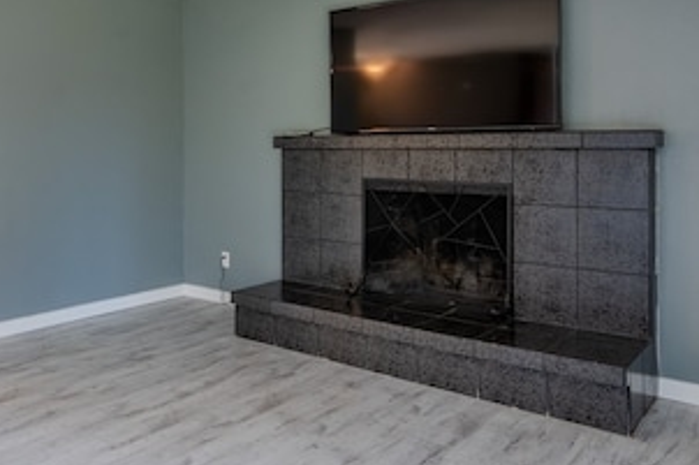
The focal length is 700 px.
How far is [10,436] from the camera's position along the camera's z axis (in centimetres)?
283

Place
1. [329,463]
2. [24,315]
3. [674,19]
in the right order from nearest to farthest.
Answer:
[329,463]
[674,19]
[24,315]

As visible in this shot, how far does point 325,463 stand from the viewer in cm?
283

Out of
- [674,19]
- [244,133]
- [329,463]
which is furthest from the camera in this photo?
[244,133]

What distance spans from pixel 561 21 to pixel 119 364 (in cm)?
302

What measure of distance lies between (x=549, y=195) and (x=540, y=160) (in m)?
0.19

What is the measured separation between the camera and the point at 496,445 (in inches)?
122

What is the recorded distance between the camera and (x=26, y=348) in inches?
158

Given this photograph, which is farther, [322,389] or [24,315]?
[24,315]

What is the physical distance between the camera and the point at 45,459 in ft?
8.72

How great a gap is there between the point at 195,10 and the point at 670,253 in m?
3.61

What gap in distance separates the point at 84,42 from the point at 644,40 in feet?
11.2

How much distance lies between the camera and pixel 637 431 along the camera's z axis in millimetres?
3349

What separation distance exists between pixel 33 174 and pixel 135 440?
221 cm

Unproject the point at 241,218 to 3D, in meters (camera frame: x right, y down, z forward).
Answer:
(-0.82, -0.11, 5.18)

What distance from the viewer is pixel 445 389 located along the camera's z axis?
12.2 feet

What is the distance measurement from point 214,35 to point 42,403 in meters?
3.09

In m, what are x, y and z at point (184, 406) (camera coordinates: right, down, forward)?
(-0.79, 0.81, 3.30)

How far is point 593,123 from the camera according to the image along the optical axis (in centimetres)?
385

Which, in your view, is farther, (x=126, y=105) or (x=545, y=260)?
(x=126, y=105)

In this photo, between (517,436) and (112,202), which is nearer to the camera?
(517,436)

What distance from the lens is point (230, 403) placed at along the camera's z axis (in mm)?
3368

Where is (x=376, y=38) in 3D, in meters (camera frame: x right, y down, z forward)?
(0.15, -1.22, 4.36)
